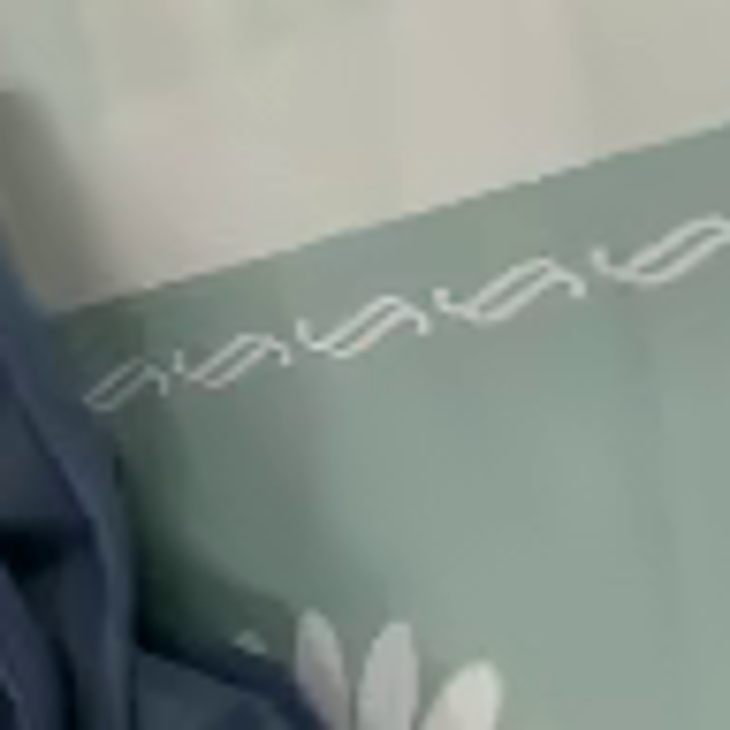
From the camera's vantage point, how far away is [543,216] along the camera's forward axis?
316 millimetres

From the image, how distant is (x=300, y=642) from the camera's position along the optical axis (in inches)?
13.82

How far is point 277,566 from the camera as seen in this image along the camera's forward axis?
355 millimetres

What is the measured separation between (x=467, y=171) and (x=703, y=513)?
7.9cm

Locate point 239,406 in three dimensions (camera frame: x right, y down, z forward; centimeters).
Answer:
(-2.6, 0.9, 36.2)

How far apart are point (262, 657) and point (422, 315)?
8.0 centimetres

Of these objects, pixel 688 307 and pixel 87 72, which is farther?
pixel 87 72

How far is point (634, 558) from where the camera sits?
11.96 inches

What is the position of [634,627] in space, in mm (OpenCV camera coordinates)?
(48, 46, 304)

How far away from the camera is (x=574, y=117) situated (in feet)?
1.024

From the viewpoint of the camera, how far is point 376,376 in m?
0.340

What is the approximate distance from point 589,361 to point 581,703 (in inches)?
2.43

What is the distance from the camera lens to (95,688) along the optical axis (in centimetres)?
34.1

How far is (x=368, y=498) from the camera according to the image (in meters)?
0.341

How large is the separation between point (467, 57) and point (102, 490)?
11.0 cm

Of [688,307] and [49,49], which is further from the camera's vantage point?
[49,49]

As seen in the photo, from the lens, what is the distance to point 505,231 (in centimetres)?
32.1

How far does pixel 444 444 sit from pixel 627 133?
0.222 feet

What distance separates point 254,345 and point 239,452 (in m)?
0.022

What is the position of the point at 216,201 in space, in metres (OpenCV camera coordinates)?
(-0.031, -0.034, 0.365)
